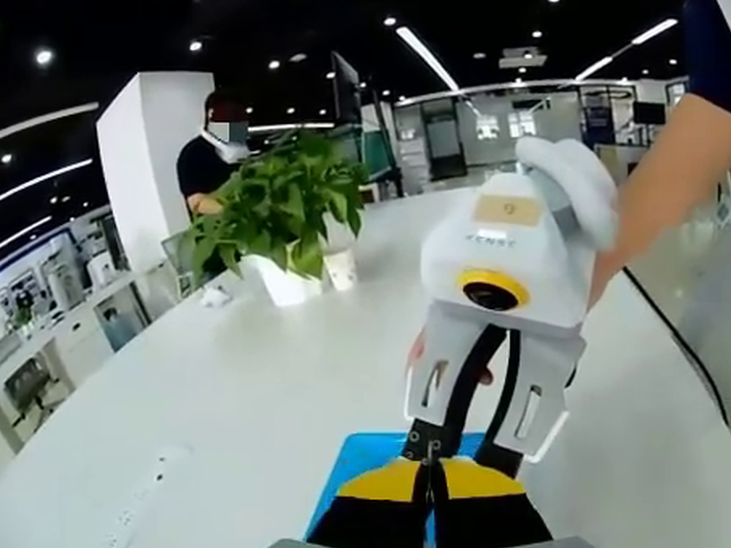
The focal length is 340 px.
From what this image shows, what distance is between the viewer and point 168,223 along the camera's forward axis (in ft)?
8.597

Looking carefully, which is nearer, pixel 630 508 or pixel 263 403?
pixel 630 508

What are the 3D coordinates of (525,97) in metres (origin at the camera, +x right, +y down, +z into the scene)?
(2.508, -3.068, 4.734)

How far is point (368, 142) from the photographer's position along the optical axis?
172.8 cm

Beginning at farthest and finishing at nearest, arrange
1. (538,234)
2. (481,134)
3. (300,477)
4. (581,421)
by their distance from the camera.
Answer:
(481,134), (300,477), (581,421), (538,234)

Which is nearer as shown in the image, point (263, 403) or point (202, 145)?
point (263, 403)

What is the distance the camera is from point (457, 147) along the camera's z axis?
5.442 metres

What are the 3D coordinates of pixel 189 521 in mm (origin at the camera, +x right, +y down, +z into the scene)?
(-188, 230, 236)

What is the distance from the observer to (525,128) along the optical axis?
193.31 inches

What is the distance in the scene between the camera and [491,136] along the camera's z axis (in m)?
5.163

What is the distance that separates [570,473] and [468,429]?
0.104 m

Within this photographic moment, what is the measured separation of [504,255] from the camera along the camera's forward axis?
0.372ft

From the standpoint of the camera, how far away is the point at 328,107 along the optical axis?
4.880 meters

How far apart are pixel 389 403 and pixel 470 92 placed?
19.392 ft

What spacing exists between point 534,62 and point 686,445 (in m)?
5.992

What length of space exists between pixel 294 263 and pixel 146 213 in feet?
9.233

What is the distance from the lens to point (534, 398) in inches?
5.47

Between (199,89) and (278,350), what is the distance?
355.5 centimetres

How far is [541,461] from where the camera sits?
21.6 cm

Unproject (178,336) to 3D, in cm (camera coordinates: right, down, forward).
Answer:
(-45.8, 13.4, 72.6)

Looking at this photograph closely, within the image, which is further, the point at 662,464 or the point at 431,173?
the point at 431,173

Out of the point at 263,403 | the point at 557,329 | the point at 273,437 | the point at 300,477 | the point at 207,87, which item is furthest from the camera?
the point at 207,87

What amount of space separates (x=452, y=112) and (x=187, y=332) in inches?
223.54
